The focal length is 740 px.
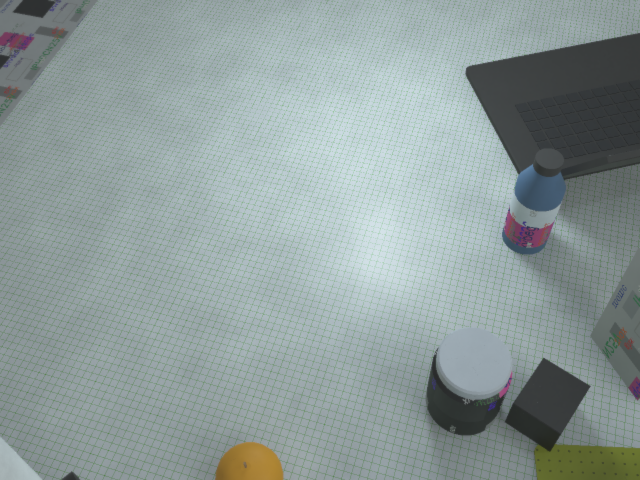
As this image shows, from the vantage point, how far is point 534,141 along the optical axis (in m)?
0.982

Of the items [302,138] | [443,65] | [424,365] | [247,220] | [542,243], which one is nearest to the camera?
[424,365]

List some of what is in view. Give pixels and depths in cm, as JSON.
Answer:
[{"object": "box", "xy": [546, 404], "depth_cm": 72.5}]

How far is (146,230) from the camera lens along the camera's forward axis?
932 mm

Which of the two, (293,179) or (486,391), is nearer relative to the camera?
(486,391)

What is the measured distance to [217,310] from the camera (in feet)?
2.821

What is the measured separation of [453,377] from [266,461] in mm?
194

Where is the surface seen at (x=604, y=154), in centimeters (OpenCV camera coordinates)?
(37.3, -11.2, 96.5)

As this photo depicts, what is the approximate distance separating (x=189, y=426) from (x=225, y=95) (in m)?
0.503

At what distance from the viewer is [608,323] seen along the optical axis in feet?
2.553

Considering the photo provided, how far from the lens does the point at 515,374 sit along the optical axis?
0.800 m

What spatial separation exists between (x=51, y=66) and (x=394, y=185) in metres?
0.566

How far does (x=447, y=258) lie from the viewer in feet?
2.926

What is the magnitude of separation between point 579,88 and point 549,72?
0.050 metres

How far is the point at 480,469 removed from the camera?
74.1 cm

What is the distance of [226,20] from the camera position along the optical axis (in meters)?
1.174

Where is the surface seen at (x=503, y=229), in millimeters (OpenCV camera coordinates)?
(224, -13, 900)
